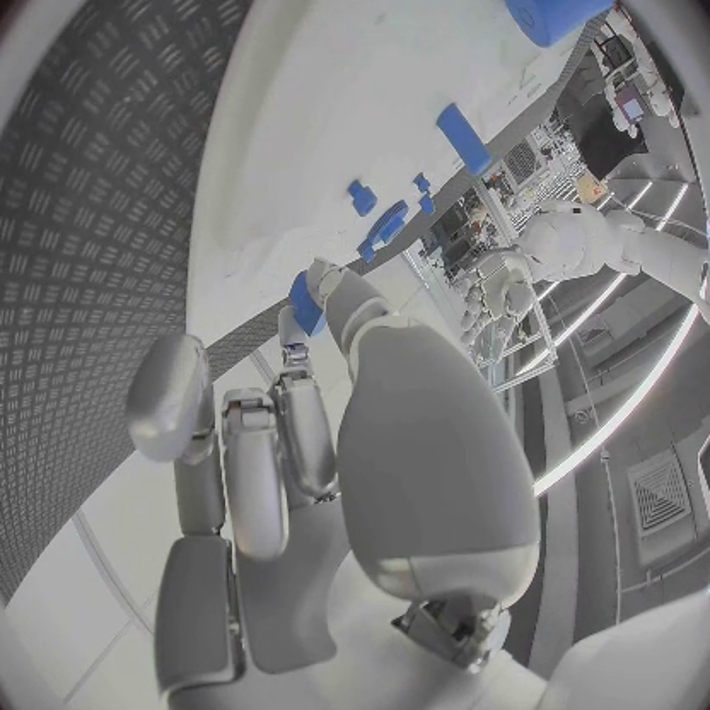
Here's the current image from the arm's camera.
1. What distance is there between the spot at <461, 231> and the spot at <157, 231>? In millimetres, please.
1982 mm.
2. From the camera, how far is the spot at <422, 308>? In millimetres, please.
1561 mm.
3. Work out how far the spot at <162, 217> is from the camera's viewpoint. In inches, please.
2.5 in.
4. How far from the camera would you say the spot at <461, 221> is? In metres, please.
1.627 m.
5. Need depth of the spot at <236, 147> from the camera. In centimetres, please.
5.6 cm.
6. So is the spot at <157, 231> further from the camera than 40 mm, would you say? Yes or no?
Yes.
